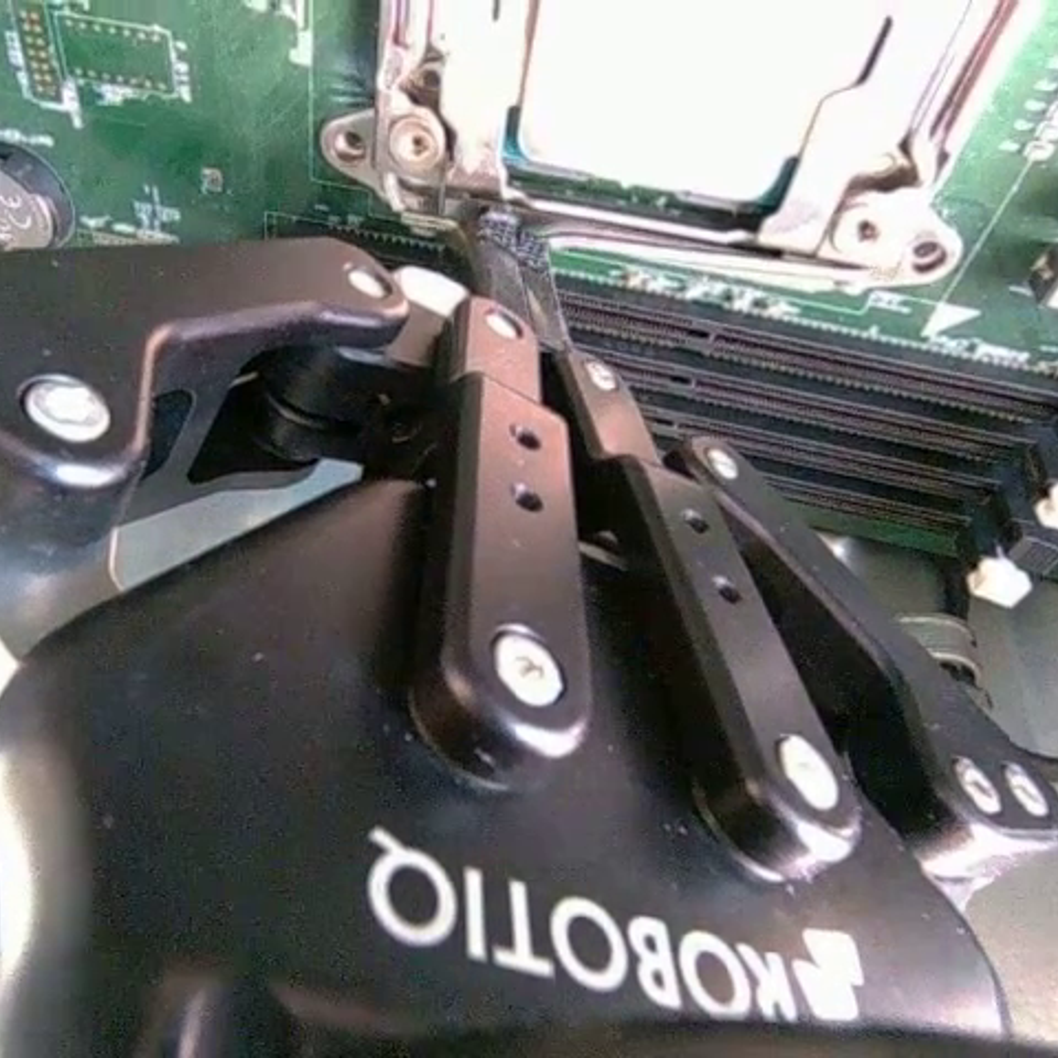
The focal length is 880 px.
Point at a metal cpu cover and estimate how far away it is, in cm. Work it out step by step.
Pixel: (799, 126)
Edge pixels: (322, 144), (962, 144)
Apparent size = 962 - 322 = 640 px
Actual size ≈ 9.5 cm
Distance from the camera = focal length · actual size / apparent size = 880 · 9.5 / 640 = 13.1 cm
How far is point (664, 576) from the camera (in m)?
0.08
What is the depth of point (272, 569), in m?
0.07
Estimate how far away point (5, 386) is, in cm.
6.8
